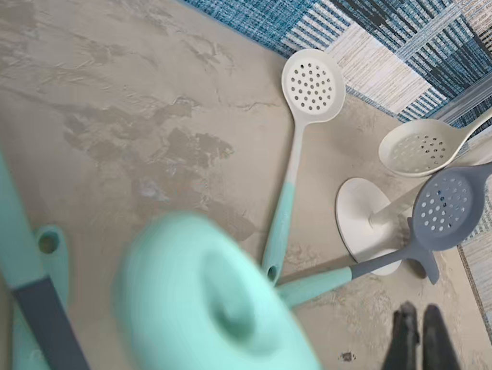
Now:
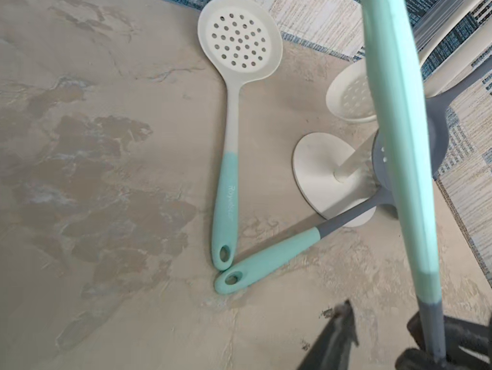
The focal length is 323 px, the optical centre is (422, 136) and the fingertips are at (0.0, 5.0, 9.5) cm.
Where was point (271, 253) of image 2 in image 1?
[307, 283]
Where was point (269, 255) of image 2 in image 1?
[305, 285]
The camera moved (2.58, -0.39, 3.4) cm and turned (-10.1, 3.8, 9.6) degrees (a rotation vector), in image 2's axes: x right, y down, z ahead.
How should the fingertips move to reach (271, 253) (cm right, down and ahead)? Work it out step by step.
In image 1: (307, 283)
Lens distortion: small
Corrected for the turn = (307, 283) rotated by (10.1, -3.8, -9.6) degrees = (312, 239)
Disparity in x = 312 - 271 = 41 px
Pixels from centre = 312 - 422 = -110 px
Depth = (focal length * move right - pixels from centre * move ahead) / disparity = (323 * 2.58 - (-110) * 3.4) / 41 = (833.34 - (-374)) / 41 = 1207.34 / 41 = 29.4 cm
Right of the camera: about -13.8 cm
Down from the camera: about 10.1 cm
Offset = (right, down, depth) - fingertips = (-13.8, 10.1, 29.4) - (0.0, 5.0, 9.5) = (-13.8, 5.1, 19.9) cm
If I closed now, would that point be between the fingertips? no
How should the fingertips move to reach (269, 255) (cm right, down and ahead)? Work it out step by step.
In image 1: (305, 285)
Lens distortion: small
Corrected for the turn = (305, 285) rotated by (10.1, -3.8, -9.6) degrees = (310, 241)
Disparity in x = 310 - 269 = 41 px
Pixels from centre = 310 - 422 = -112 px
Depth = (focal length * move right - pixels from centre * move ahead) / disparity = (323 * 2.58 - (-112) * 3.4) / 41 = (833.34 - (-380.8)) / 41 = 1214.14 / 41 = 29.6 cm
Right of the camera: about -14.0 cm
Down from the camera: about 10.2 cm
Offset = (right, down, depth) - fingertips = (-14.0, 10.2, 29.6) - (0.0, 5.0, 9.5) = (-14.0, 5.2, 20.1) cm
If I closed now, would that point be between the fingertips? no
